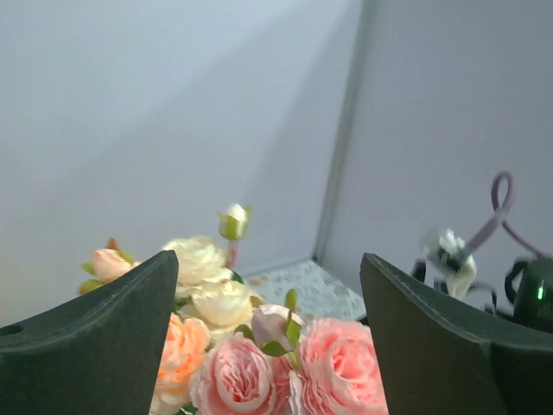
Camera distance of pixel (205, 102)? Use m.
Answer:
Approx. 0.868 m.
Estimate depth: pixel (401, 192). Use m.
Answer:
Approx. 1.028 m.
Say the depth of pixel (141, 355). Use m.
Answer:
Approx. 0.109 m.
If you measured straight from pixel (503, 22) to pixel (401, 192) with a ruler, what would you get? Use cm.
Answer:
Approx. 44.9 cm.
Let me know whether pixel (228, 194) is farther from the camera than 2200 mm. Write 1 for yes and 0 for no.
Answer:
0
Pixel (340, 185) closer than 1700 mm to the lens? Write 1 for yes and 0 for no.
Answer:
1
